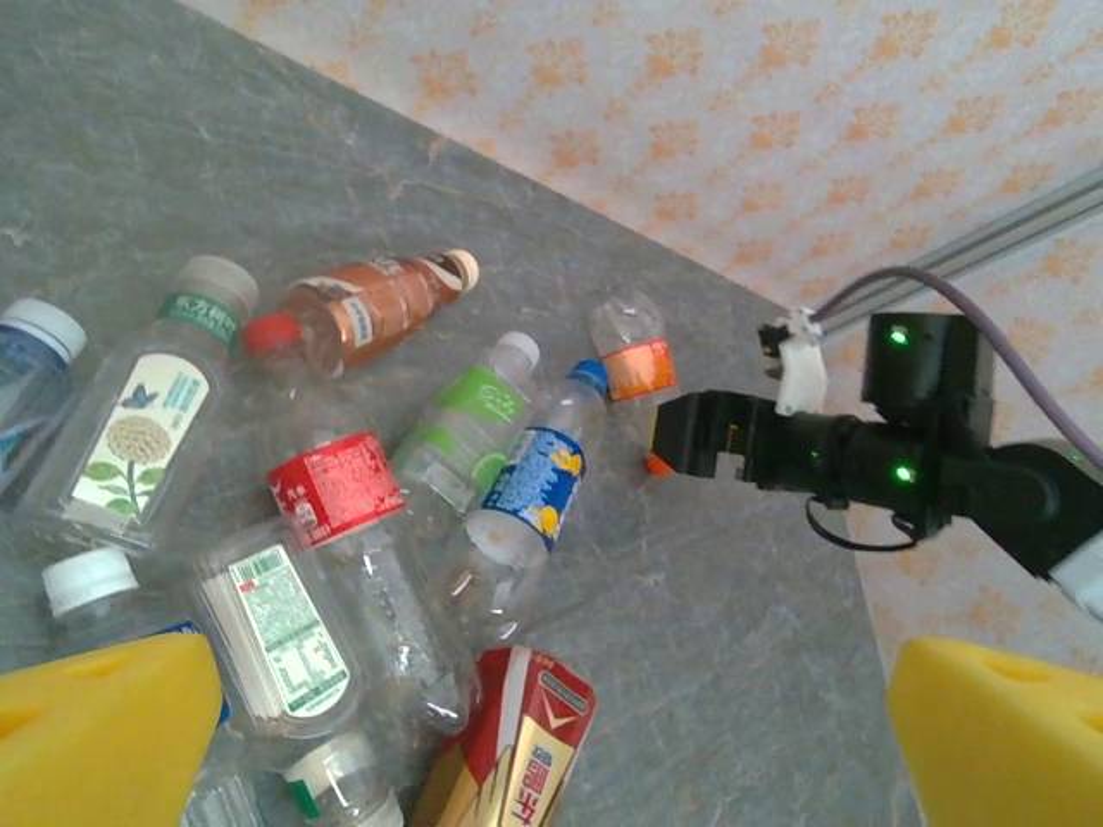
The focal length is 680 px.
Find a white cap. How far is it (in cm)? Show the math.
Position in the image: (93, 576)
Edges: (79, 556), (94, 598)
Apparent span = sqrt((94 - 79)**2 + (598 - 556)**2) = 45 px
Actual span ~ 1.9 cm
Distance from the camera = focal length * actual span / apparent span = 680 * 1.9 / 45 = 28.7 cm
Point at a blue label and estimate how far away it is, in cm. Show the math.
Position in the image: (535, 490)
Edges: (507, 463), (571, 501)
Apparent span = sqrt((571 - 507)**2 + (501 - 463)**2) = 74 px
Actual span ~ 4.9 cm
Distance from the camera = focal length * actual span / apparent span = 680 * 4.9 / 74 = 45.0 cm
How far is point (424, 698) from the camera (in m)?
0.345
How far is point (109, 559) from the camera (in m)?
0.281
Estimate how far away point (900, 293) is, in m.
0.867
